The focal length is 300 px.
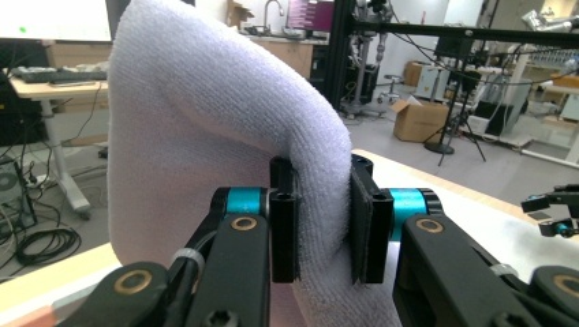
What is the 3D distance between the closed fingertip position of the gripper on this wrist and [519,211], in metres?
0.716

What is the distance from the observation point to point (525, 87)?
3.032m

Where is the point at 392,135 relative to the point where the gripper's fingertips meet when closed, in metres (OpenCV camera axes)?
(1.035, -0.292, 2.899)

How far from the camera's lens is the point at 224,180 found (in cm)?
10.2

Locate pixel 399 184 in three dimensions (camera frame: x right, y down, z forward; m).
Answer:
(0.249, 0.048, 0.674)

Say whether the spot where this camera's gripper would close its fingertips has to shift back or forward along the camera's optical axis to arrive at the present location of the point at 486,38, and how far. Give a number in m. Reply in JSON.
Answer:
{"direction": "forward", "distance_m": 0.919}

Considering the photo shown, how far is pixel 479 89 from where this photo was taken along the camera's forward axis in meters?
3.221

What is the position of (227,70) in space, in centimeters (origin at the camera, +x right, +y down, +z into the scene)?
(-1.8, -2.7, 8.5)

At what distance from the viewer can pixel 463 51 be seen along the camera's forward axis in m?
3.006

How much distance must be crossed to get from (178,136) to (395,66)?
15.906 ft

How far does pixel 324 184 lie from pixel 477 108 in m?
3.730

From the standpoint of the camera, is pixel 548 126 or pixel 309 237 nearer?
pixel 309 237

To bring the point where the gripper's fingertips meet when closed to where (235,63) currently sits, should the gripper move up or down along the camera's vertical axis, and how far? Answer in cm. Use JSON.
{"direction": "up", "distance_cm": 3.6}

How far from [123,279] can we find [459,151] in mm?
3146

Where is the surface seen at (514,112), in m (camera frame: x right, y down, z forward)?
(2.366, -0.540, 3.101)

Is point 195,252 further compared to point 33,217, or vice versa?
point 33,217

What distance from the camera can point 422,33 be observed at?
1.188 m

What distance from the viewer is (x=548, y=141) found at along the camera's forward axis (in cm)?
314.8

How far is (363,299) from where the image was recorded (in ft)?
0.273

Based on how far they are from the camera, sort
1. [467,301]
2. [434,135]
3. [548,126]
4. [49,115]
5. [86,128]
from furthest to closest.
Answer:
[548,126], [434,135], [86,128], [49,115], [467,301]

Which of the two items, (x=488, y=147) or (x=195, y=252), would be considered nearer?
(x=195, y=252)

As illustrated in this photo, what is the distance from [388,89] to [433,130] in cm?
192.8

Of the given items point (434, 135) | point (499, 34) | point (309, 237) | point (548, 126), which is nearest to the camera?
point (309, 237)

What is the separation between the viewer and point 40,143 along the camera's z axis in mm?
2064

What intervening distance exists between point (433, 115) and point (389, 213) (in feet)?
10.086

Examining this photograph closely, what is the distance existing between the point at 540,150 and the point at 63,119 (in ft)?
12.893

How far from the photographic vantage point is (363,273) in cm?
8.0
